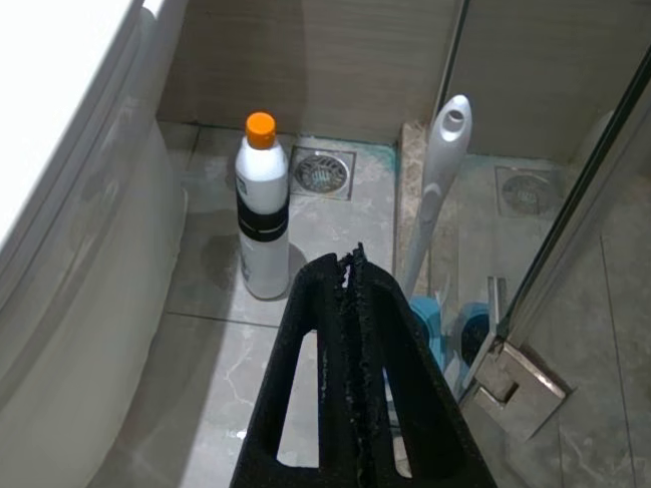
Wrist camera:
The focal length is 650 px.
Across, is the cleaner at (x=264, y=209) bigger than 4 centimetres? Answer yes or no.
yes

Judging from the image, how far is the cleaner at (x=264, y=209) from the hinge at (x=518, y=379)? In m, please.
I get 0.376 metres.

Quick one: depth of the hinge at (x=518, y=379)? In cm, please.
Roughly 47.2 centimetres from the viewpoint.

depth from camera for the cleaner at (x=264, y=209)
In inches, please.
The cleaner at (x=264, y=209) sits about 29.6 inches away.

